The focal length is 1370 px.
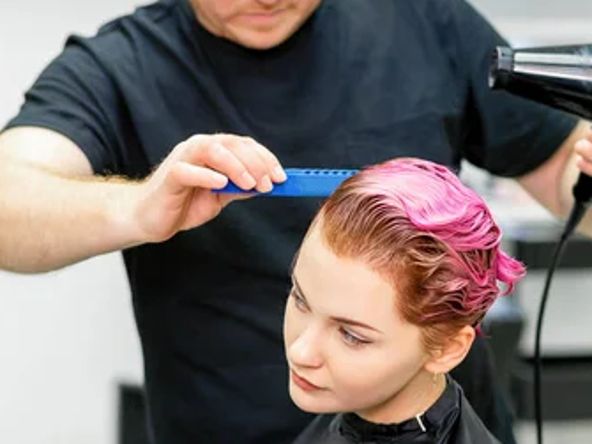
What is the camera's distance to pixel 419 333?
1.37 m

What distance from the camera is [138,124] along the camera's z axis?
1884mm

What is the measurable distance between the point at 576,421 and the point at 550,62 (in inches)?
94.5

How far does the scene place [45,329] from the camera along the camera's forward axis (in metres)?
3.94

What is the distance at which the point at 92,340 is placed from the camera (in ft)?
13.0

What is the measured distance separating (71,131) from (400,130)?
46cm

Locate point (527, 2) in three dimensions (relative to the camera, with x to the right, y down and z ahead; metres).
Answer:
(0.68, -0.65, 4.05)

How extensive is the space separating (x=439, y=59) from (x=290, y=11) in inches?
9.5

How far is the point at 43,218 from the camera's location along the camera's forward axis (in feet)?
5.44

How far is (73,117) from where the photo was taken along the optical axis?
1.82m

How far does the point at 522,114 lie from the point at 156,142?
1.79 feet

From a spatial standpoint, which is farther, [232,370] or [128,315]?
[128,315]

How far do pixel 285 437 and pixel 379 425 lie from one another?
0.37m

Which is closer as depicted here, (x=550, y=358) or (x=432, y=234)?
(x=432, y=234)

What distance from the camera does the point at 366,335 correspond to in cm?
135

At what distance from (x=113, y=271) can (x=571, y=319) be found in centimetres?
133

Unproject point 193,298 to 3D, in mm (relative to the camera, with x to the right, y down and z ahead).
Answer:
(-140, 104, 1873)

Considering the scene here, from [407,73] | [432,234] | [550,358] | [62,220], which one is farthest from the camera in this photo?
[550,358]

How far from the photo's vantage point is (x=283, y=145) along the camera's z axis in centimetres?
189

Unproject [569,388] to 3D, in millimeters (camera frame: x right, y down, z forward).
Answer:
(750, 455, 3768)

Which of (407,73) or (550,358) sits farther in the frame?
(550,358)

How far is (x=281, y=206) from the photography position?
1858 millimetres

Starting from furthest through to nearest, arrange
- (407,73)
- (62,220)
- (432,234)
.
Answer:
(407,73), (62,220), (432,234)
